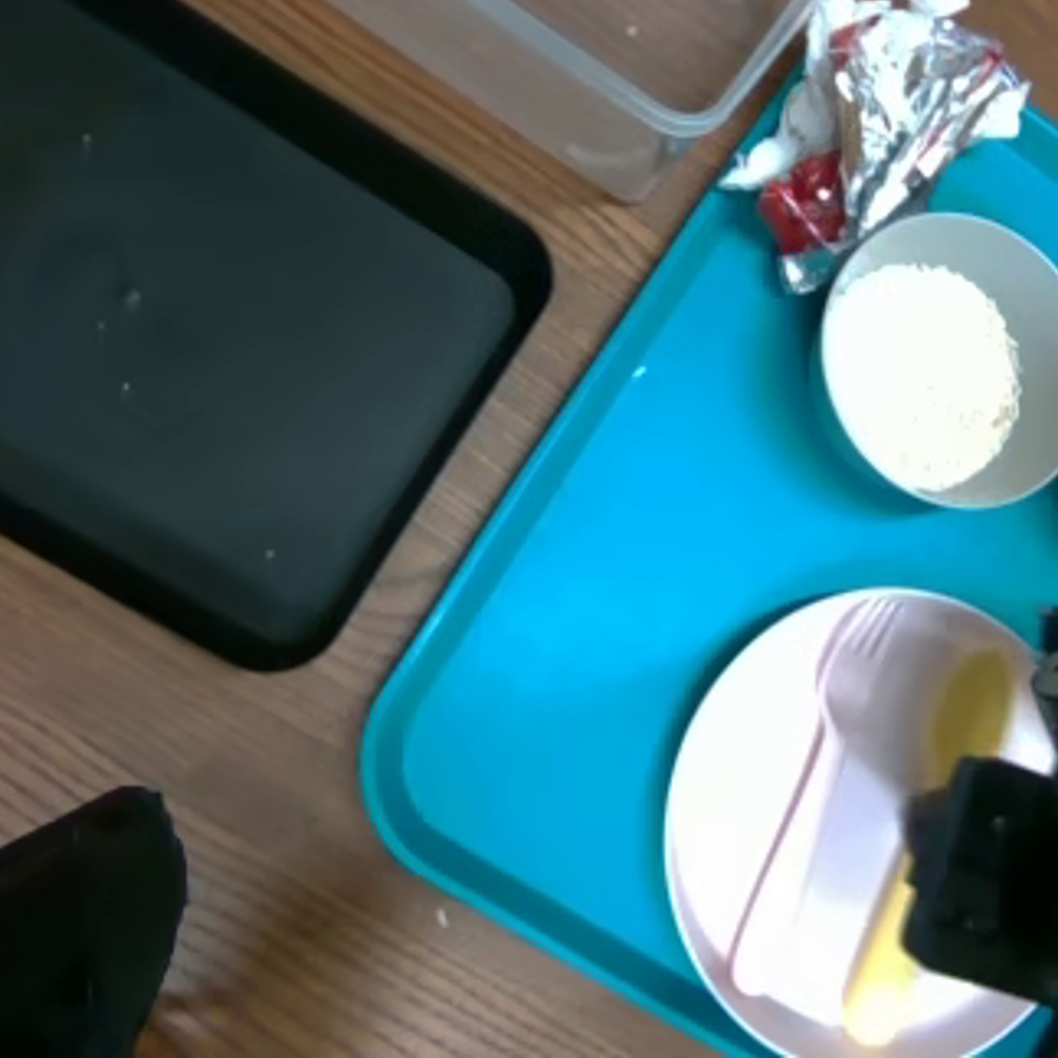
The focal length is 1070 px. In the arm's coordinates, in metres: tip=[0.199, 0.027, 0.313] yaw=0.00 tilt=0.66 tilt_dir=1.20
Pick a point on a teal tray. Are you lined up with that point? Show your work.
Teal tray: at (696, 515)
Where the gripper would land if lowered straight down: (453, 680)
Offset right in the picture: about 0.094 m
Offset up in the picture: about 0.066 m
Picture right, in the arm's axes = (cos(yaw), sin(yaw)) = (cos(0.00), sin(0.00)) = (1.000, 0.000)
Picture up, in the arm's axes = (-sin(yaw), cos(yaw)) = (0.000, 1.000)
Move = offset right * picture right + offset up * picture up = 0.094 * (1.000, 0.000) + 0.066 * (0.000, 1.000) = (0.094, 0.066) m
Target = tip + move = (0.199, 0.027) + (0.094, 0.066) = (0.293, 0.093) m
Distance to move = sqrt(0.094^2 + 0.066^2) = 0.115 m
Lined up (within 0.02 m)? 0.115 >= 0.02, so no
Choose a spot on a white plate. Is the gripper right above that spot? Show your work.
White plate: at (745, 735)
Where the gripper would land if lowered straight down: (453, 680)
Offset right in the picture: about 0.113 m
Offset up in the picture: about -0.020 m
Picture right, in the arm's axes = (cos(yaw), sin(yaw)) = (cos(0.00), sin(0.00)) = (1.000, 0.000)
Picture up, in the arm's axes = (-sin(yaw), cos(yaw)) = (0.000, 1.000)
Move = offset right * picture right + offset up * picture up = 0.113 * (1.000, 0.000) + (-0.020) * (0.000, 1.000) = (0.113, -0.020) m
Target = tip + move = (0.199, 0.027) + (0.113, -0.020) = (0.312, 0.007) m
Distance to move = sqrt(0.113^2 + (-0.020)^2) = 0.115 m
Lined up (within 0.02 m)? 0.115 >= 0.02, so no
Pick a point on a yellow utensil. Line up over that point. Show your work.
Yellow utensil: at (971, 709)
Where the gripper would land if lowered straight down: (453, 680)
Offset right in the picture: about 0.210 m
Offset up in the picture: about -0.011 m
Picture right, in the arm's axes = (cos(yaw), sin(yaw)) = (cos(0.00), sin(0.00)) = (1.000, 0.000)
Picture up, in the arm's axes = (-sin(yaw), cos(yaw)) = (0.000, 1.000)
Move = offset right * picture right + offset up * picture up = 0.210 * (1.000, 0.000) + (-0.011) * (0.000, 1.000) = (0.210, -0.011) m
Target = tip + move = (0.199, 0.027) + (0.210, -0.011) = (0.409, 0.016) m
Distance to move = sqrt(0.210^2 + (-0.011)^2) = 0.210 m
Already lined up (within 0.02 m)? 0.210 >= 0.02, so no
